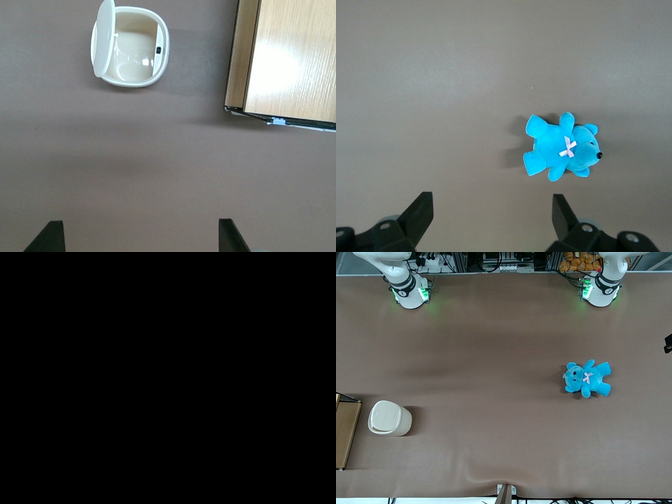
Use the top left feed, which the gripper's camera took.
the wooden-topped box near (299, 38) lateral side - right
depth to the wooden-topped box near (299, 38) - 40.4 cm
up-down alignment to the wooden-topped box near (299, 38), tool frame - 15.8 cm up
